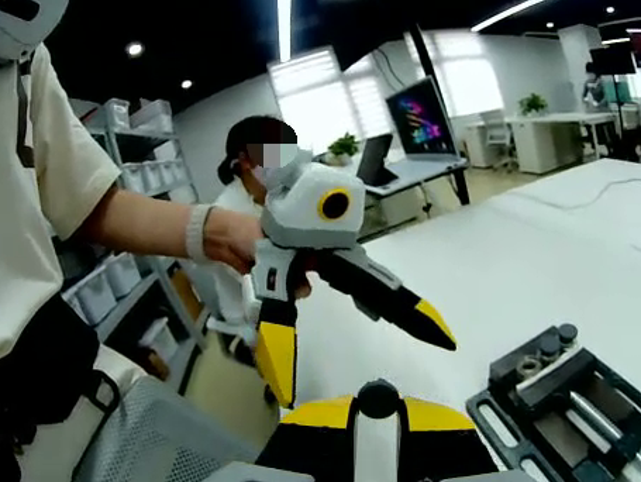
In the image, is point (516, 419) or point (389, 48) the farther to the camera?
point (389, 48)

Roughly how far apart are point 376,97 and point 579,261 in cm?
445.0

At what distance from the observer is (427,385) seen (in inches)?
10.39

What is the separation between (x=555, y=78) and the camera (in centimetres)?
366.7

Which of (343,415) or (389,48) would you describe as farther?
(389,48)

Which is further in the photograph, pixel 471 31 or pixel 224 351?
pixel 471 31

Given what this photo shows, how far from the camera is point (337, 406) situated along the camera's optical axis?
8.9 centimetres

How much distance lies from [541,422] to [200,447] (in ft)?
0.93

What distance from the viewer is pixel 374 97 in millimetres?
4152

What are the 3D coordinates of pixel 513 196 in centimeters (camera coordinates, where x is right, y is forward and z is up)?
(49.7, 65.5, 12.3)

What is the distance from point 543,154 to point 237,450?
4.15 meters

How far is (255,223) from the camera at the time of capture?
27.7cm

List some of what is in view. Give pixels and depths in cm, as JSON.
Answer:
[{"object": "dark rubber stopper", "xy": [379, 399], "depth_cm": 11.0}]

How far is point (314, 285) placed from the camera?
0.59m

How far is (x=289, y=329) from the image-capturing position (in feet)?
0.53

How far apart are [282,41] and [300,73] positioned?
875 millimetres

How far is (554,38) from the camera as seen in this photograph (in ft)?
11.32

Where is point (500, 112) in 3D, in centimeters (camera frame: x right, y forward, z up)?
(257.8, 354.0, 197.9)
